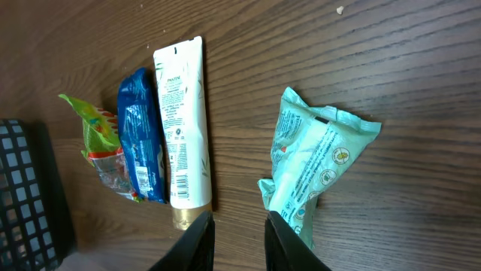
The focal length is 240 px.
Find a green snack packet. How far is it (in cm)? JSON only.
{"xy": [102, 153], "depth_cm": 33.4}
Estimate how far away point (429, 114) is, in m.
0.174
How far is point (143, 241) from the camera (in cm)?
41.5
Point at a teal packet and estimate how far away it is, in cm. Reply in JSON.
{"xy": [323, 135], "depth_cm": 18.1}
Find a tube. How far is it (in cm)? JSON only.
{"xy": [177, 59], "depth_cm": 28.1}
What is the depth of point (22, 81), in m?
0.594
